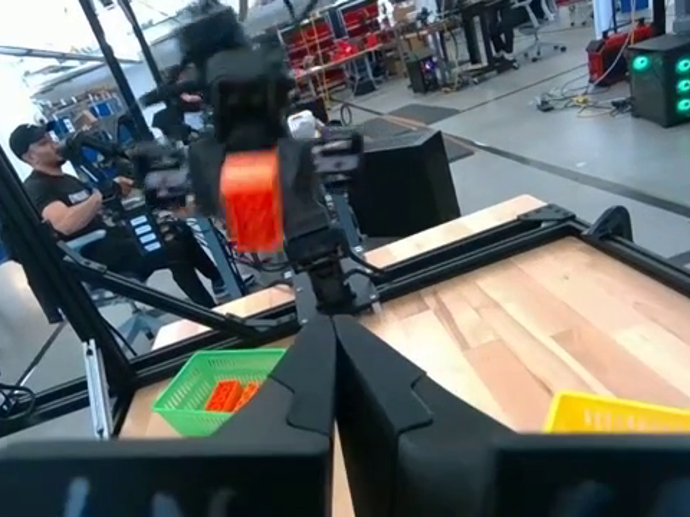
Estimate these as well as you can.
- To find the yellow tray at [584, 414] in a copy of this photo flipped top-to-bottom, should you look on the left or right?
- Right.
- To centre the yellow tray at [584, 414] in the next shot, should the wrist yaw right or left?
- Right.
